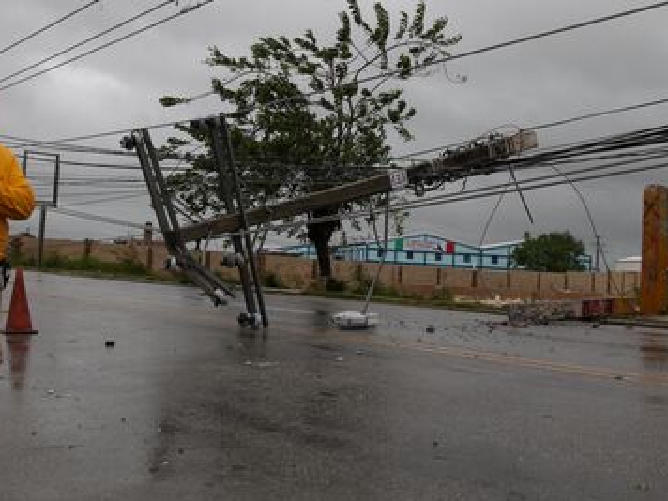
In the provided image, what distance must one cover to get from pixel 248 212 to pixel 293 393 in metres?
5.92

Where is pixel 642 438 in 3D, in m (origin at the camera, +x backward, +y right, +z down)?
(-5.88, 1.93, 1.17)

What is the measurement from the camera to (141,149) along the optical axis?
12715 millimetres

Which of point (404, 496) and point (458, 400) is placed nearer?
point (404, 496)

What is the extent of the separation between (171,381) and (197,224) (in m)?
5.48

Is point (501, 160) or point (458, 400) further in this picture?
point (501, 160)

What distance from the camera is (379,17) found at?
1182 inches

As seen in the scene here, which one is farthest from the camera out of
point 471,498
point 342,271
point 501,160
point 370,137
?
point 342,271

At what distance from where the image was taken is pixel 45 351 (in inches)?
370

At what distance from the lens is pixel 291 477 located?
4786mm

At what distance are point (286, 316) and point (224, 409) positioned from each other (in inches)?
342

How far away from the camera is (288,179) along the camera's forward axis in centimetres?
2576

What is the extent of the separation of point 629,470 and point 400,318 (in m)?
11.2

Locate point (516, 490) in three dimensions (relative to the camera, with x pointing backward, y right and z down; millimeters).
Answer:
(-4628, 903, 1186)

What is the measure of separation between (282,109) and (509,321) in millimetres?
16655

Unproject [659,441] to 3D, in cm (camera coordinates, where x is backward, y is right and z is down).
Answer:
(-578, 200, 118)

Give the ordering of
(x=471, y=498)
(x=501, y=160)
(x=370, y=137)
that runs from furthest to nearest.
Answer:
1. (x=370, y=137)
2. (x=501, y=160)
3. (x=471, y=498)

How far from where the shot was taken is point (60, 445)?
17.6 ft

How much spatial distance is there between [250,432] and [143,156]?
762 centimetres

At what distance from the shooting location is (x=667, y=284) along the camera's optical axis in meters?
18.3

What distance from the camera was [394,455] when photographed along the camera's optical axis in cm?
531

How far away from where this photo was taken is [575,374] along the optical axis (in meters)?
8.69
